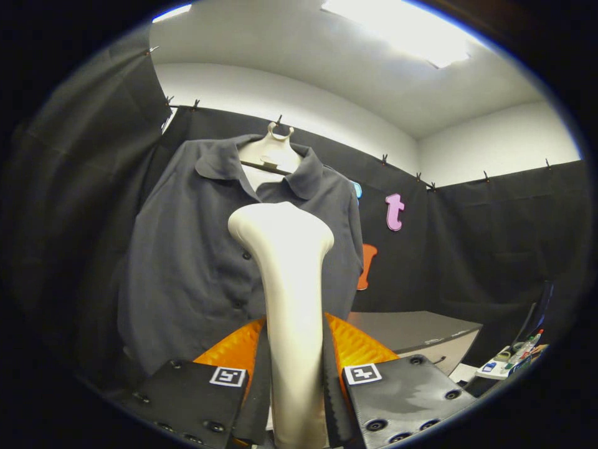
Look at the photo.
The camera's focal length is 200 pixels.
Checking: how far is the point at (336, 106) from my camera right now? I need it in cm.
221.0 centimetres
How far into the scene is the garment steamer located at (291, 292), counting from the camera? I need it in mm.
114 millimetres
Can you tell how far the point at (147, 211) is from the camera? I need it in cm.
28.0 centimetres
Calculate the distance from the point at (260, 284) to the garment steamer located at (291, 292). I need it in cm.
23.8 centimetres
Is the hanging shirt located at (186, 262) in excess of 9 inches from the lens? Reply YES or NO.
YES
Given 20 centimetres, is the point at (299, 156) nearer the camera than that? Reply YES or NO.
NO
